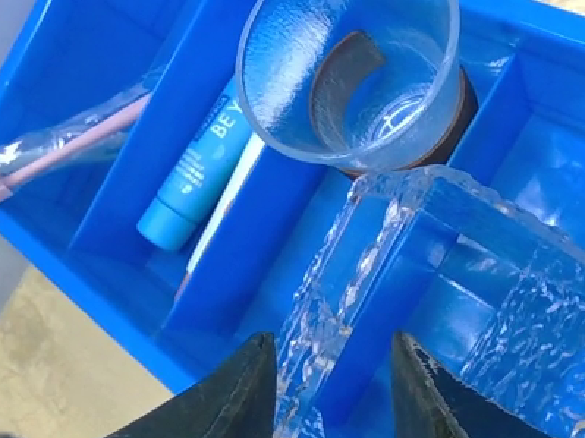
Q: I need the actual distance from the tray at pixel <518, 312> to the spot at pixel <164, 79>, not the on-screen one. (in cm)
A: About 21.5 cm.
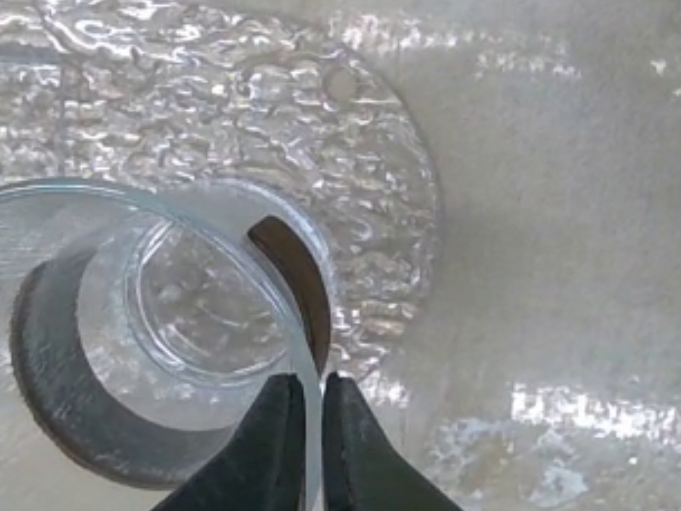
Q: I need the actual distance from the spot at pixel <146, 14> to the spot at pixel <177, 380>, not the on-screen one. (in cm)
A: About 10.1 cm.
